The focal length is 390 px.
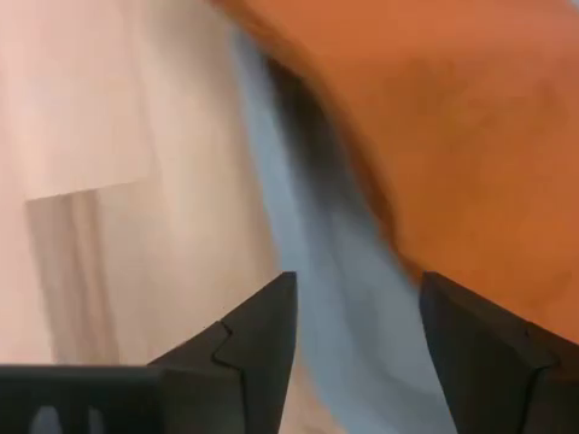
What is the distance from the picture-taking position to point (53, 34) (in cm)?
14.0

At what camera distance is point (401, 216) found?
0.399ft

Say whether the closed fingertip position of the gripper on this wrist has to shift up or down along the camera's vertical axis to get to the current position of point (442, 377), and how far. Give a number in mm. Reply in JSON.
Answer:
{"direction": "down", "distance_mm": 19}

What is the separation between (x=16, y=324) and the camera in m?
0.132

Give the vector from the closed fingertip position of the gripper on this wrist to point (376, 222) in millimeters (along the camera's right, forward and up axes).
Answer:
(11, 26, 17)

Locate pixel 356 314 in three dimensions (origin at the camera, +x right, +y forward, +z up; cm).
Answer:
(2.3, 13.4, -3.4)

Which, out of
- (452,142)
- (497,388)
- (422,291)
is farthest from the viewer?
(452,142)

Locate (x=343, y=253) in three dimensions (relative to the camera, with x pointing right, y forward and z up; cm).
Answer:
(1.9, 13.5, -1.3)

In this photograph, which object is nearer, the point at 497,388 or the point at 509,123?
the point at 497,388

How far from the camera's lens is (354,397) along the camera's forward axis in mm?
129

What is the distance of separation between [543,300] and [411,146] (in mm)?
68

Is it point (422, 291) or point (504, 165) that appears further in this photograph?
point (504, 165)

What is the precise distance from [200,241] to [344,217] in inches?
1.97

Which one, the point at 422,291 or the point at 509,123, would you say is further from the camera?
the point at 509,123

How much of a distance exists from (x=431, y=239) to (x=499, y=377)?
0.218ft

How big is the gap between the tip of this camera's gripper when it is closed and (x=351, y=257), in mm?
28

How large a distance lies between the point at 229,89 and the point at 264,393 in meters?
0.106

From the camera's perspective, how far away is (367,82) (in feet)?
0.357

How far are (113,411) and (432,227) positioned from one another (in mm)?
110

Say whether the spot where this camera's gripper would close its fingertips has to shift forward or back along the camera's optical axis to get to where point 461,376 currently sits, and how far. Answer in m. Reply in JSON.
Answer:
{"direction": "back", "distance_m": 0.029}

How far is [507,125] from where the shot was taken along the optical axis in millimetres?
126

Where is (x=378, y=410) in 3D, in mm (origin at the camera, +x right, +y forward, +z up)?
(30, 129, -66)

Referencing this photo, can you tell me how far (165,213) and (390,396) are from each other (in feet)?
0.325

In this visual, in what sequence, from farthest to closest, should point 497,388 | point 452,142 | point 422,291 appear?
point 452,142
point 422,291
point 497,388

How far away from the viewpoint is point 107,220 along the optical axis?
13.6 cm

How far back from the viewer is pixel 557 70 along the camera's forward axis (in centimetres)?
12.9

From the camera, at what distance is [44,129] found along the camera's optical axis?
0.451ft
